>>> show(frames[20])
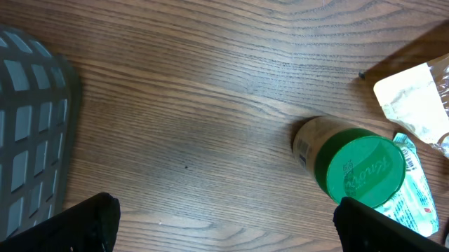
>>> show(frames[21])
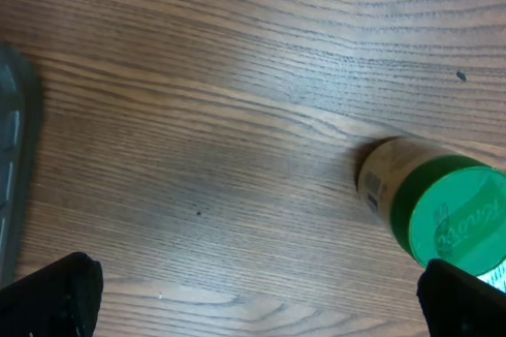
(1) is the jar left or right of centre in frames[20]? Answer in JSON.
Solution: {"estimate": "right"}
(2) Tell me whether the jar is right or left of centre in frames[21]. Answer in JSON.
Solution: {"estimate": "right"}
